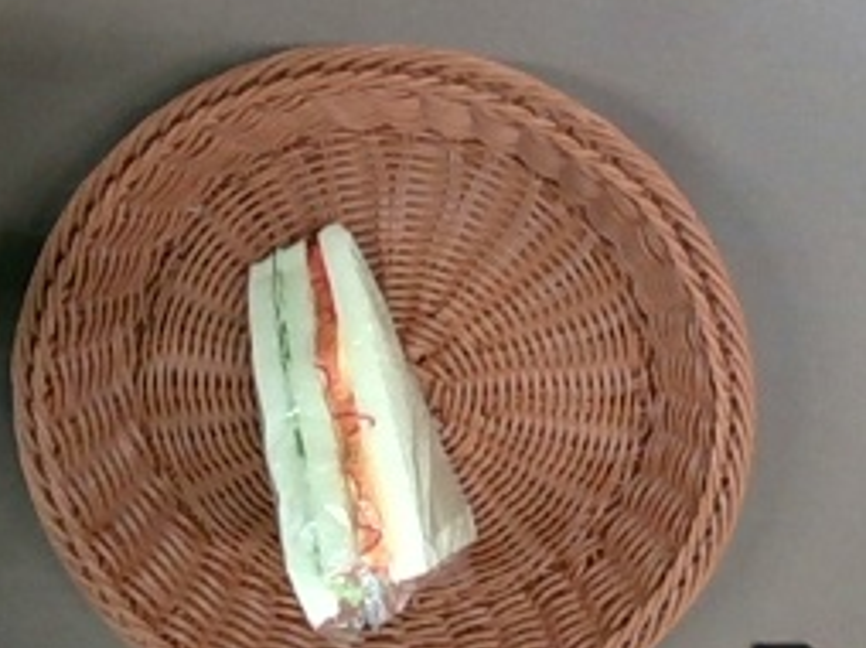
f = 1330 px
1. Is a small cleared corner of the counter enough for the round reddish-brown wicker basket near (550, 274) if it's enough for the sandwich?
No.
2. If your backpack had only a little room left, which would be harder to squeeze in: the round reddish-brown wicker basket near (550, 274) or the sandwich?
The round reddish-brown wicker basket.
